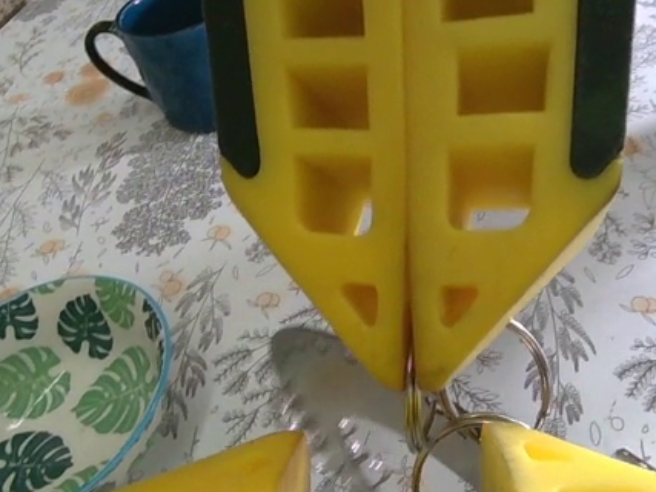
nearer the camera, the spot at pixel (317, 386) or the spot at pixel (255, 0): the spot at pixel (255, 0)
measured depth of the spot at pixel (255, 6): 7.3 cm
range the spot at pixel (72, 359) to the spot at pixel (255, 0): 29.1 cm
measured distance the spot at pixel (590, 63) to the spot at pixel (303, 355): 26.8 cm
the spot at pixel (590, 63) depth (from camera): 6.3 cm
